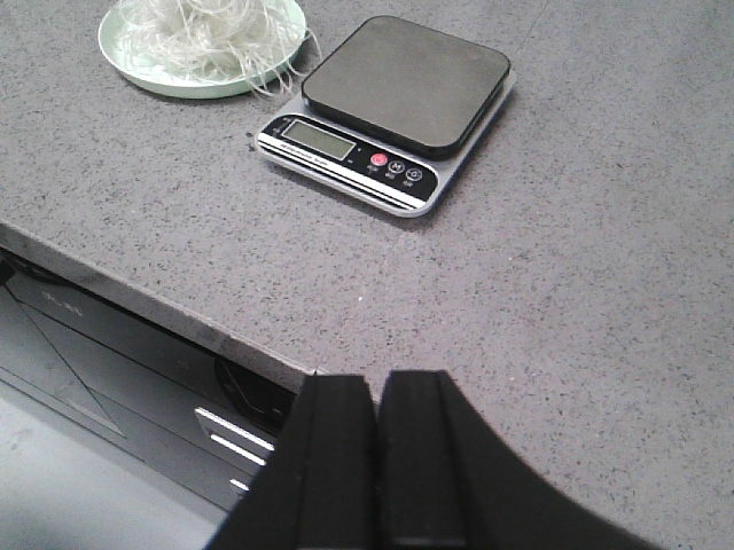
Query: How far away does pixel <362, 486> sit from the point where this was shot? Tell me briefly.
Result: Looks like 3 inches.
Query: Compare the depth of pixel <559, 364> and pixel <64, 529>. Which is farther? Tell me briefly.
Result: It would be pixel <64, 529>.
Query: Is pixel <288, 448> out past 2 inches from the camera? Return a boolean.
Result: true
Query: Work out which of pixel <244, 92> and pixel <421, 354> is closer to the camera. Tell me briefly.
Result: Pixel <421, 354> sits closer.
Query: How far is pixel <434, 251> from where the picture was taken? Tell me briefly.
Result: I'd say 15 inches.
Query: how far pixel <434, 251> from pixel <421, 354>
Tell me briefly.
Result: Close to 3 inches.
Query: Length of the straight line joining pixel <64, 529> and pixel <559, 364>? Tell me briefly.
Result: I get 41 inches.
